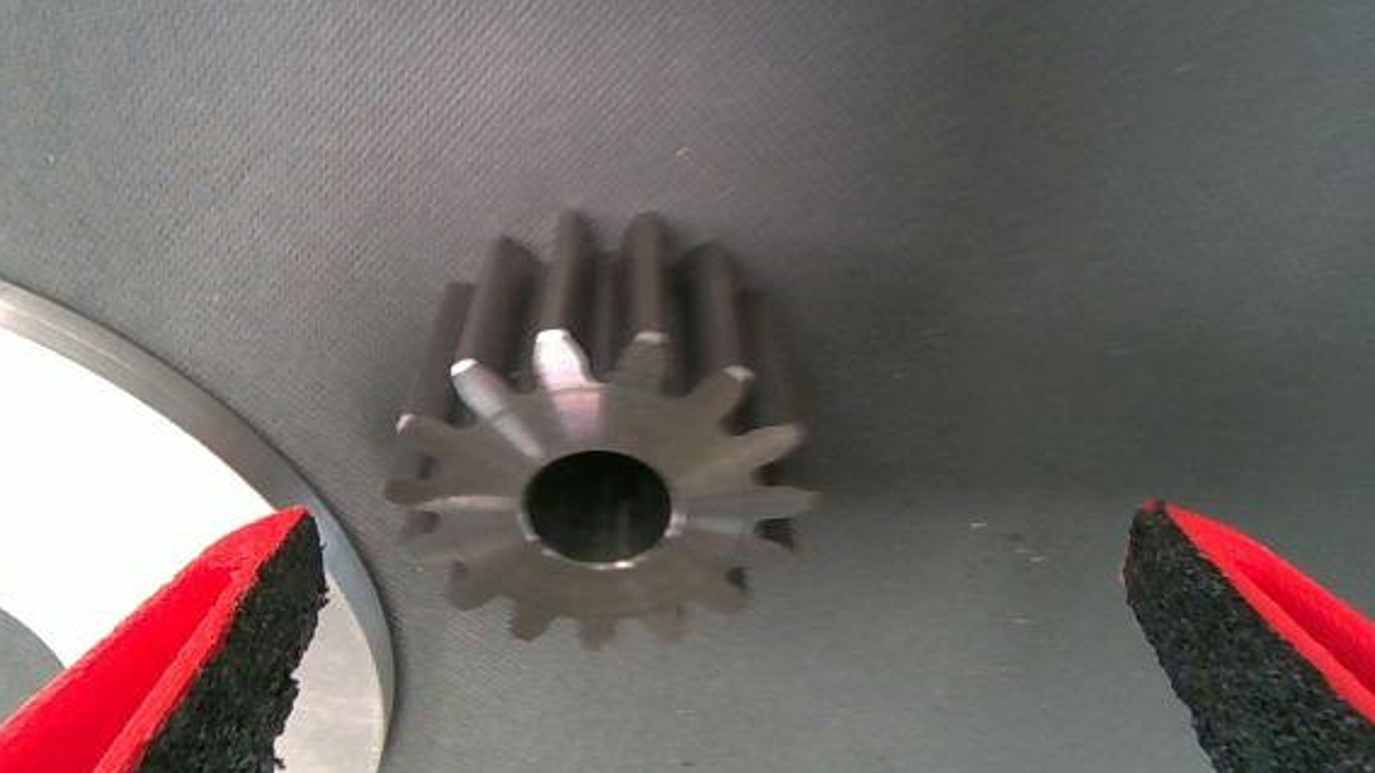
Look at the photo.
Q: Quick one: is the gear under 2 cm wide? True or false?
A: false
Q: what depth is the gear at
[centimetres]
A: 8.4
